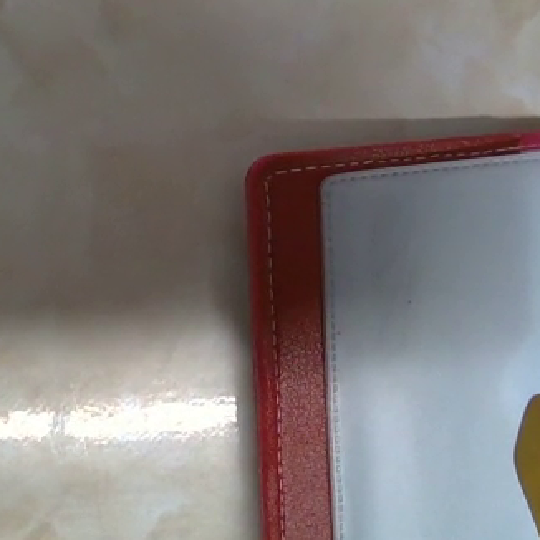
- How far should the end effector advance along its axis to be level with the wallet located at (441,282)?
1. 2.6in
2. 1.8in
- 2. 1.8in
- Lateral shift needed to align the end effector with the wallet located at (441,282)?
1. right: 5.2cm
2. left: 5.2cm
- 1. right: 5.2cm
